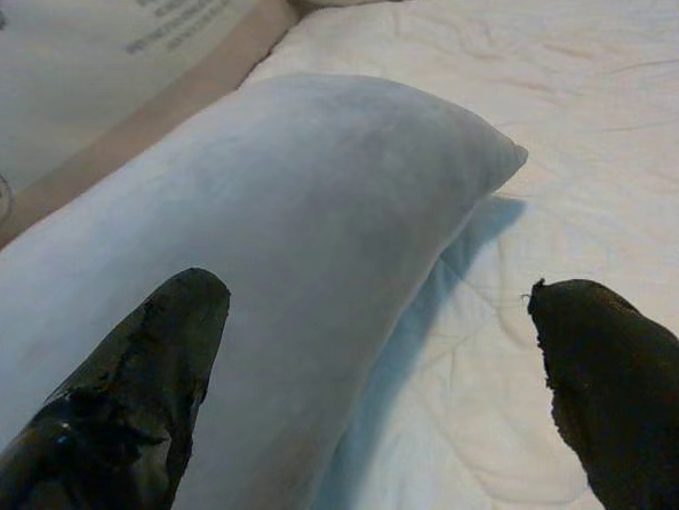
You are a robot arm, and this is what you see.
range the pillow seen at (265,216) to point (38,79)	42.2 centimeters
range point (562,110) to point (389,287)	40.9 centimeters
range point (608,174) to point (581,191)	3.7 centimeters
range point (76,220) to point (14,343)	6.7 centimeters
